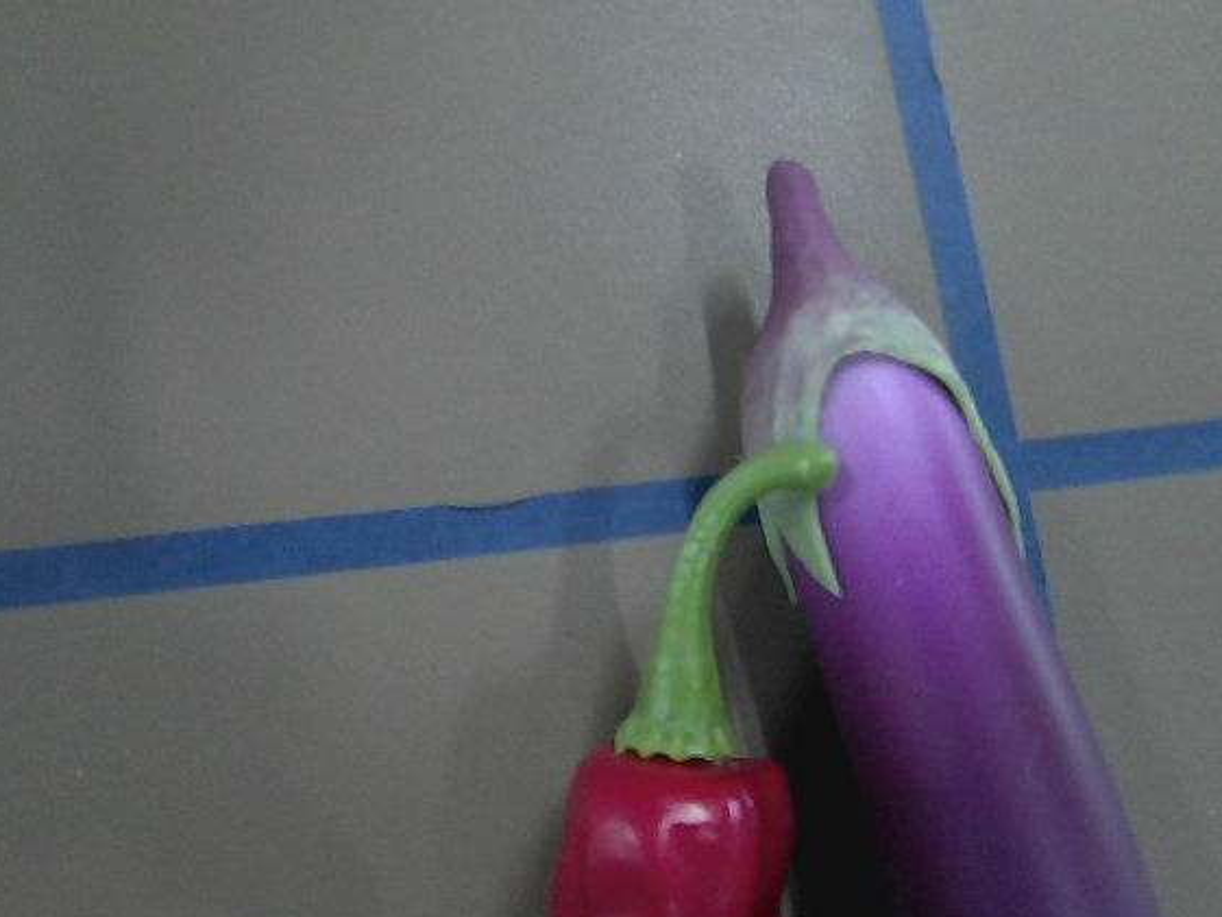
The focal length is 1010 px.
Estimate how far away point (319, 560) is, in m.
0.17
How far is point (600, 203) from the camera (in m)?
0.19
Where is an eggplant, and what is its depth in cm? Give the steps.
Pixel: (1029, 913)
Endpoints: (814, 655), (1033, 587)
Apparent span = √((1033 − 814)² + (655 − 587)²) = 229 px
Actual span ≈ 3.3 cm
Depth = focal length × actual span / apparent span = 1010 × 3.3 / 229 = 14.6 cm
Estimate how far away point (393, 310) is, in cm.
18.3
